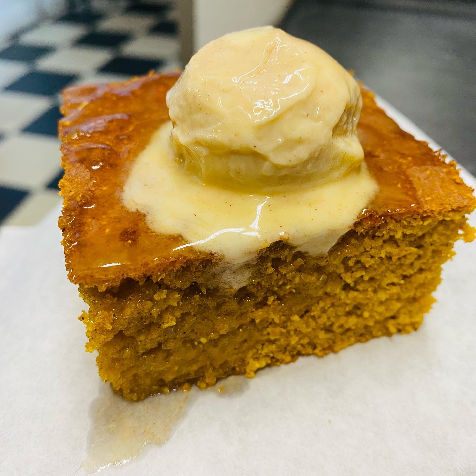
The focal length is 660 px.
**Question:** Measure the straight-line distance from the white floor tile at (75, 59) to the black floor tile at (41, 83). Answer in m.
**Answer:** 0.31

